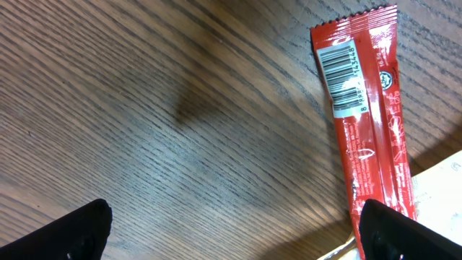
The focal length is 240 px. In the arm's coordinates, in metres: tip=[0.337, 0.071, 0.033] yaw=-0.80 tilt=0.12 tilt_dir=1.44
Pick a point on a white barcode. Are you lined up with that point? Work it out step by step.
White barcode: pixel (339, 60)
Where the gripper would land: (235, 164)
Gap right in the image ≈ 0.044 m
Gap up in the image ≈ 0.059 m
Image right, in the arm's axes = (cos(yaw), sin(yaw)) = (cos(-0.80), sin(-0.80)) = (0.697, -0.717)
Image up, in the arm's axes = (-sin(yaw), cos(yaw)) = (0.717, 0.697)
Move = gap right · image right + gap up · image up = 0.044 · (0.697, -0.717) + 0.059 · (0.717, 0.697) = (0.073, 0.010) m
Goal = tip + move = (0.337, 0.071) + (0.073, 0.010) = (0.410, 0.081) m
Distance to move = √(0.073² + 0.010²) = 0.074 m
Lined up (within 0.02 m)? 0.074 ≥ 0.02, so no
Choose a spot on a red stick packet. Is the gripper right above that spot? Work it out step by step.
Red stick packet: pixel (355, 42)
Where the gripper would land: (235, 164)
Gap right in the image ≈ 0.050 m
Gap up in the image ≈ 0.066 m
Image right, in the arm's axes = (cos(yaw), sin(yaw)) = (cos(-0.80), sin(-0.80)) = (0.697, -0.717)
Image up, in the arm's axes = (-sin(yaw), cos(yaw)) = (0.717, 0.697)
Move = gap right · image right + gap up · image up = 0.050 · (0.697, -0.717) + 0.066 · (0.717, 0.697) = (0.082, 0.010) m
Goal = tip + move = (0.337, 0.071) + (0.082, 0.010) = (0.419, 0.081) m
Distance to move = √(0.082² + 0.010²) = 0.083 m
Lined up (within 0.02 m)? 0.083 ≥ 0.02, so no
